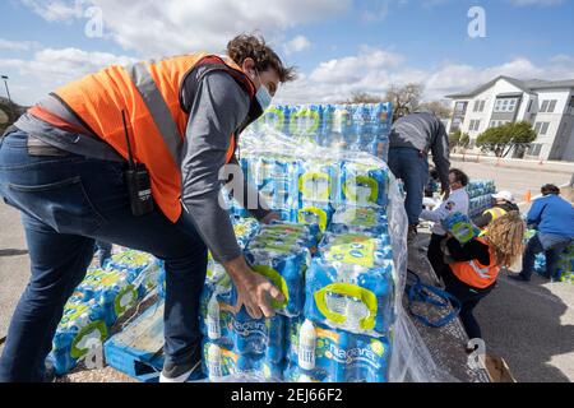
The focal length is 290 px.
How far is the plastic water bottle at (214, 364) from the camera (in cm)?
140.2
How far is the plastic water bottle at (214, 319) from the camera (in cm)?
133.9
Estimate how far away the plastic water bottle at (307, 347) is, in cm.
123.7
